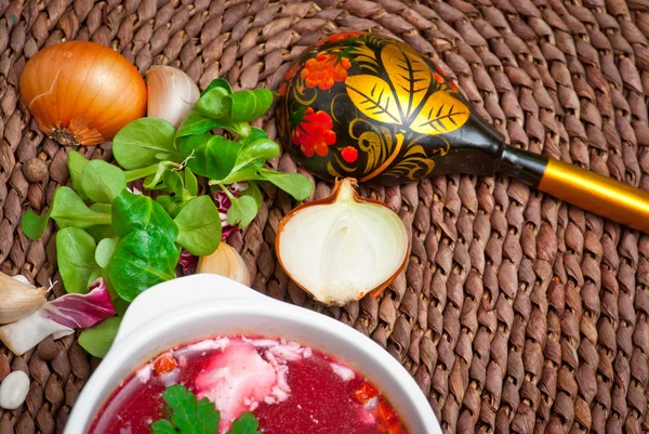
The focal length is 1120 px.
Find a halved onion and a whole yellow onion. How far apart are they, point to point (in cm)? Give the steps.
Halved onion: at (342, 246), depth ~ 54.8 cm
Whole yellow onion: at (82, 92), depth ~ 54.3 cm
Offset across the image ~ 14.7 cm
Depth offset = 54.8 - 54.3 = 0.5 cm
Total distance = sqrt(offset across the image**2 + depth offset**2) = sqrt(14.7**2 + 0.5**2) = 14.7 cm
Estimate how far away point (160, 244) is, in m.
0.524
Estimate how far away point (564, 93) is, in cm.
60.8
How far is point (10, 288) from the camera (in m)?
0.522
